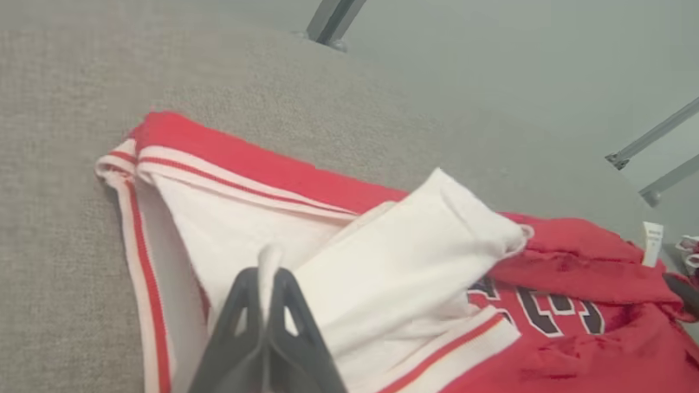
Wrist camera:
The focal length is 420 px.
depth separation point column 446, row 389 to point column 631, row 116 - 99.0 centimetres
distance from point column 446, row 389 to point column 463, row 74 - 78.2 centimetres
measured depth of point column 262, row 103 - 24.9 centimetres
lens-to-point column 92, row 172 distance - 15.2 centimetres
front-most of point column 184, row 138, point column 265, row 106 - point column 184, row 138
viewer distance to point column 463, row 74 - 88.0 centimetres
